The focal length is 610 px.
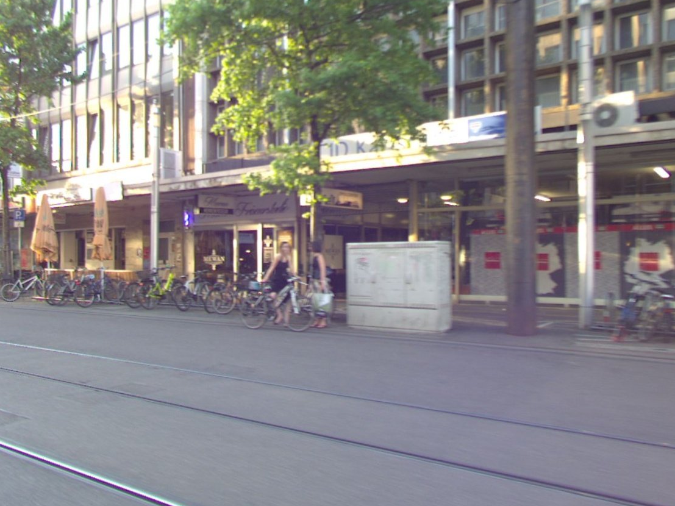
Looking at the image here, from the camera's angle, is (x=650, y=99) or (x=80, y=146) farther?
(x=80, y=146)

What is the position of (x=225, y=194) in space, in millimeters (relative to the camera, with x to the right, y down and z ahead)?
(-3624, -1840, 19447)

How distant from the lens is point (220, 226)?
828 inches

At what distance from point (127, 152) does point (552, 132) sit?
18.2 meters

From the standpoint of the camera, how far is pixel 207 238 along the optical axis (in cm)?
2223

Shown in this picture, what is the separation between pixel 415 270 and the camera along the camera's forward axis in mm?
11218

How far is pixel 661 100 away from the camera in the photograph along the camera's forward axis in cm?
1300

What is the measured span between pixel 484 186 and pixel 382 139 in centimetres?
626

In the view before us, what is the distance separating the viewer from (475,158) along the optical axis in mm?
13197

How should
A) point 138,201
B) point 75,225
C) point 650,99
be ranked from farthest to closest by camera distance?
point 75,225 > point 138,201 > point 650,99

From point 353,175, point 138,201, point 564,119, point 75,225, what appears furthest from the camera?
point 75,225

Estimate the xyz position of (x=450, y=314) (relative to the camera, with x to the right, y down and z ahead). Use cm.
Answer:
(205, 110, 1122)

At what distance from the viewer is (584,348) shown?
9.17 m

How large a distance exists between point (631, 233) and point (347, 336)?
24.6 feet

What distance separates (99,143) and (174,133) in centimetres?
333

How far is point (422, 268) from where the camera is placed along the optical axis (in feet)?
36.6

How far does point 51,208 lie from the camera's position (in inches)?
875

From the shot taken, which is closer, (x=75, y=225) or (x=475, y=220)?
(x=475, y=220)

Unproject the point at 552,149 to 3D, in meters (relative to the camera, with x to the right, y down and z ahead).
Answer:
(4.30, -2.03, 12.41)

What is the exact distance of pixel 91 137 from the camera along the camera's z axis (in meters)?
25.8

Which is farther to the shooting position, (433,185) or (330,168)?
(433,185)

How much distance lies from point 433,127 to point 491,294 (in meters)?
4.44

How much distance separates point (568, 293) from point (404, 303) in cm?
553
